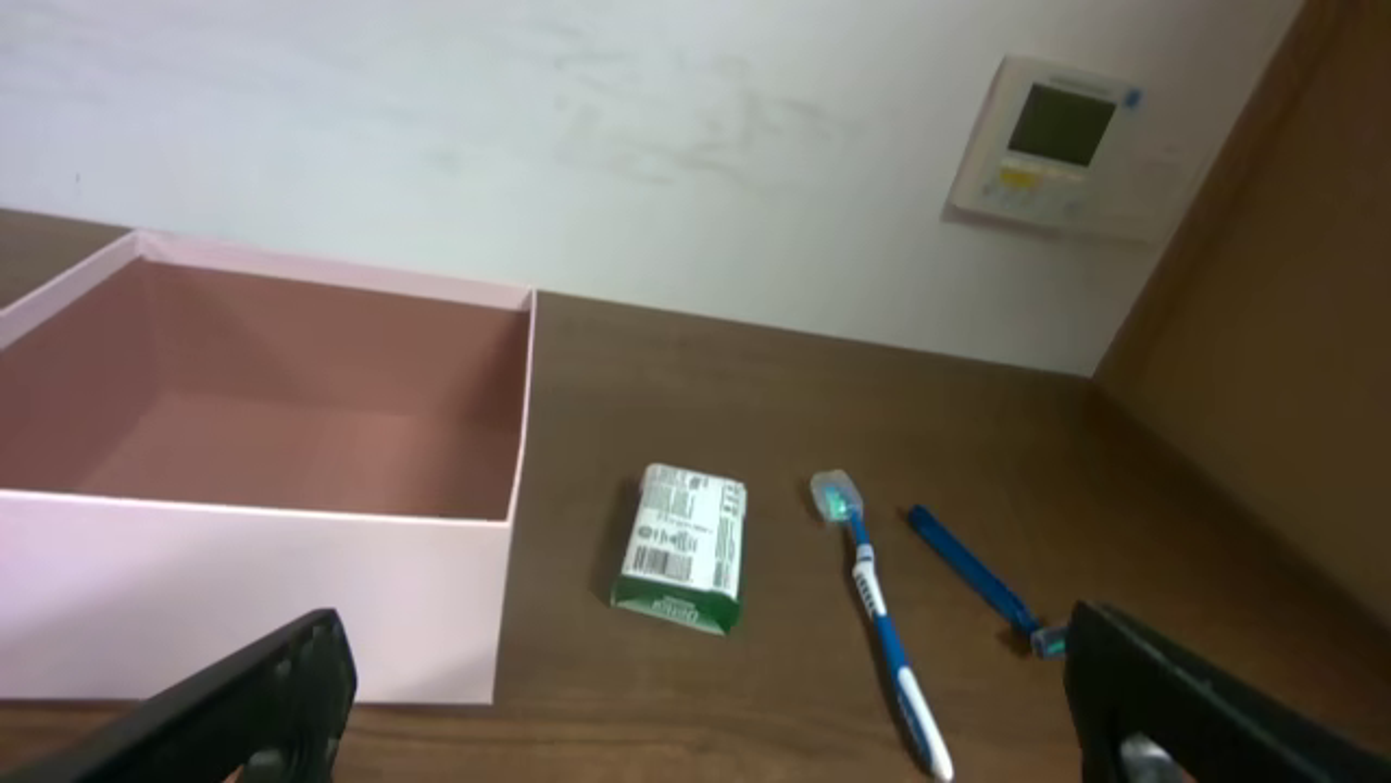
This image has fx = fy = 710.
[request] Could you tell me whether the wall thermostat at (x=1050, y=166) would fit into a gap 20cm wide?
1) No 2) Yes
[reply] 2
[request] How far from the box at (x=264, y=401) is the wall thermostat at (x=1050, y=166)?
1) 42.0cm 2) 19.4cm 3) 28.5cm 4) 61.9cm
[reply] 4
